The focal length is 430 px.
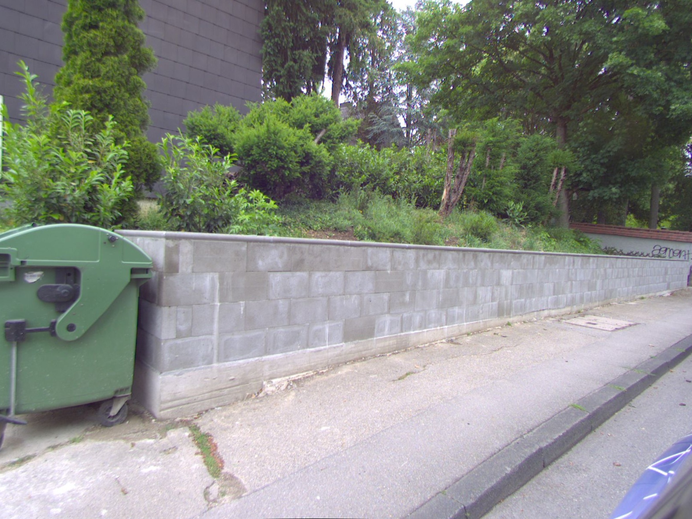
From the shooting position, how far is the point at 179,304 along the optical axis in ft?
10.9

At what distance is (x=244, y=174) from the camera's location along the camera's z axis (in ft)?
22.9

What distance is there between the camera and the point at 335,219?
7193 mm

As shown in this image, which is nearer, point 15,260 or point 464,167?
point 15,260

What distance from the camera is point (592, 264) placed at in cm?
996

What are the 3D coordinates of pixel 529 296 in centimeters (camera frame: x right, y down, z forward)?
(321, 63, 781)

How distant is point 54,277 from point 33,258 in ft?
0.69

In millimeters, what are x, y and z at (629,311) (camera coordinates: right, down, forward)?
(6114, 1083, 9732)

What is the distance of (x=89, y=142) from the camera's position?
4.49 metres

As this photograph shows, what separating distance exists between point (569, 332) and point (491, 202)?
236 inches

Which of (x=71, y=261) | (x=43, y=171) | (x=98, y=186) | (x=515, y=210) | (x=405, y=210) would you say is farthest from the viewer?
(x=515, y=210)

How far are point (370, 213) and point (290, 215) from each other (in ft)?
6.58

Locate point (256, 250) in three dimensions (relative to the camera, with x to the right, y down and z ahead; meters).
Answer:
(-0.80, -0.08, 3.79)

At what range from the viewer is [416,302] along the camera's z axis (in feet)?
18.0

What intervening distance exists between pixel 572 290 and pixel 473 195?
169 inches

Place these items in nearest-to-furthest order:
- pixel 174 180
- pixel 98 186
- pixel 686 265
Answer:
pixel 98 186, pixel 174 180, pixel 686 265

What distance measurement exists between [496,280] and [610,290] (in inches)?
231

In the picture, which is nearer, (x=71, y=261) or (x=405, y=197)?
(x=71, y=261)

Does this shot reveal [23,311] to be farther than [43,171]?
No

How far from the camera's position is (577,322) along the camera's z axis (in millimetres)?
7939

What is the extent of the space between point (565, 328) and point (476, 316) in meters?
1.74

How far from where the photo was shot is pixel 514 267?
733 cm

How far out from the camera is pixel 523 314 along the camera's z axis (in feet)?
25.2
